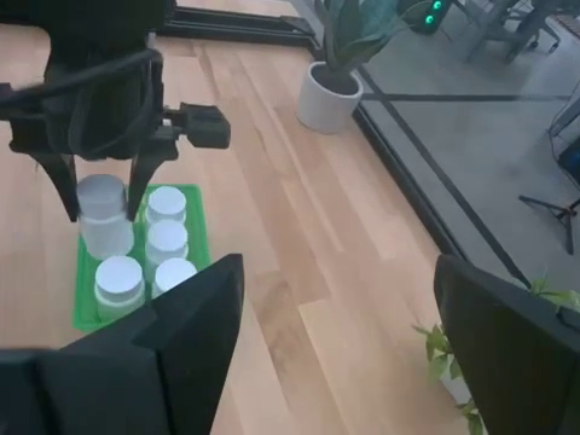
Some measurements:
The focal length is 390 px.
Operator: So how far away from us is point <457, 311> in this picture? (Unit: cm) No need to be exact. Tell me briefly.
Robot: The distance from the camera to point <457, 311> is 9 cm.
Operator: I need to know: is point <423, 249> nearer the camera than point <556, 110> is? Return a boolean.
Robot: true
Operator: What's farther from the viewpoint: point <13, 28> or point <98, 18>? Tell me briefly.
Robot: Of point <13, 28> and point <98, 18>, the camera is farther from point <13, 28>.
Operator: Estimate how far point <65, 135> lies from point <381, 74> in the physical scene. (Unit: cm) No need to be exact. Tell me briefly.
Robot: The distance from point <381, 74> to point <65, 135> is 283 cm.
